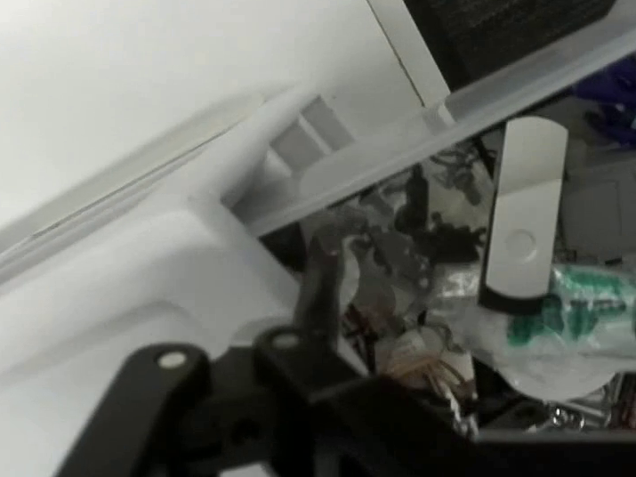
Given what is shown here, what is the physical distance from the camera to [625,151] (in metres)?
0.185

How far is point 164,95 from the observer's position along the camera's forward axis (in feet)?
1.074

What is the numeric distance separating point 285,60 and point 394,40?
0.169 ft

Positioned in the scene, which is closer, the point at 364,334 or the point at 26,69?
the point at 364,334

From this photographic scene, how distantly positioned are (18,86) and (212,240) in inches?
9.19

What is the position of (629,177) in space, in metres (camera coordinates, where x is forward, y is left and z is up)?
(0.183, -0.090, 0.018)

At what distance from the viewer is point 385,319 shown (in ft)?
0.665

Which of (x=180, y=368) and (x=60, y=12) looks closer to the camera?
(x=180, y=368)

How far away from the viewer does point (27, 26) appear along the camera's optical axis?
325 millimetres

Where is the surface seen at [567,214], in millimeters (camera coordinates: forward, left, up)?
(188, -74, 7)

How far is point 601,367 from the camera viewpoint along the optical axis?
19.0cm

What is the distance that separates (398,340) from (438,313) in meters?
0.016

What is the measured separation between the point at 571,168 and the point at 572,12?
0.968 m

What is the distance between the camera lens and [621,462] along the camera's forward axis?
8.6cm

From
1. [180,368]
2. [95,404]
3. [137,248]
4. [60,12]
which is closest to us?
[180,368]

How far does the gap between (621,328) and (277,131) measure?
0.131 m

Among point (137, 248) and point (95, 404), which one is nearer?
point (137, 248)

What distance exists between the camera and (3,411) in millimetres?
184

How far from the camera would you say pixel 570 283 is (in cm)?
18.3

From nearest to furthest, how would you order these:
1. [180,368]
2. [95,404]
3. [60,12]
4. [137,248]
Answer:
[180,368] → [137,248] → [95,404] → [60,12]

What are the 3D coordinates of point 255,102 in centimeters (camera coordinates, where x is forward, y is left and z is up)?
(32.2, 3.0, 6.6)

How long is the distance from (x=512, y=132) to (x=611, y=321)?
62 mm

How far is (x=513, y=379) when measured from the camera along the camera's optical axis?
0.206m
